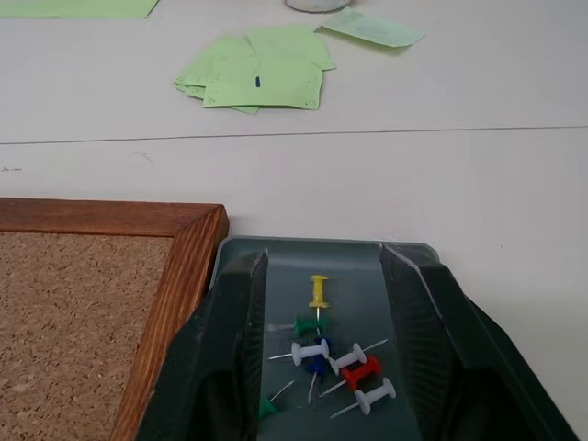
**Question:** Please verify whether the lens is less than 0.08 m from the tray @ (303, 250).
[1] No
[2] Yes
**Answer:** 1

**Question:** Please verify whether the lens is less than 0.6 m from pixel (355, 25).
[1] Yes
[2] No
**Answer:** 1

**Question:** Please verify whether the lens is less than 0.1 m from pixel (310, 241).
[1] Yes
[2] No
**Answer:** 2

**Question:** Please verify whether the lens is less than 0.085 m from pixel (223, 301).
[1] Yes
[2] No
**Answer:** 1

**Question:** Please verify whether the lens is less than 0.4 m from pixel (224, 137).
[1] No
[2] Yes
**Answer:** 2

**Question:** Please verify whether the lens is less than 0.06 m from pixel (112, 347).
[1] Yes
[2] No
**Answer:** 2

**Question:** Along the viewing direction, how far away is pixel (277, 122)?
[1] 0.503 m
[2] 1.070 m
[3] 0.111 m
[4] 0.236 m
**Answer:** 4

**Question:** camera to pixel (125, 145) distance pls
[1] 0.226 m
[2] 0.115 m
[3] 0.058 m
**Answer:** 1

